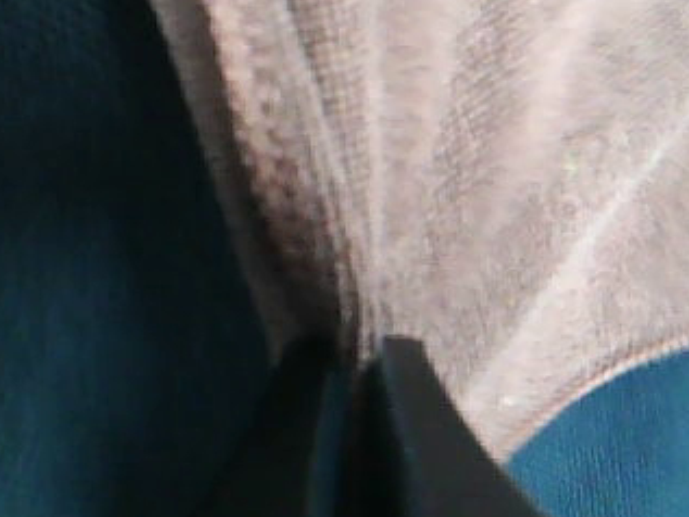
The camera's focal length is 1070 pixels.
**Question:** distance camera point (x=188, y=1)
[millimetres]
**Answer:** About 119 millimetres

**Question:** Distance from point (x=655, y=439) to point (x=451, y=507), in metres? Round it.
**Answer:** About 0.15 metres

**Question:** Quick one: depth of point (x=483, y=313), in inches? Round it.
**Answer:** About 7 inches

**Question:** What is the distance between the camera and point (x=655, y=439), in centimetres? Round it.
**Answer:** About 22 centimetres

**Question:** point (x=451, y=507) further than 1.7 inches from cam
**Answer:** Yes

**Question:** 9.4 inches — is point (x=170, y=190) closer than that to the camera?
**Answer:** Yes

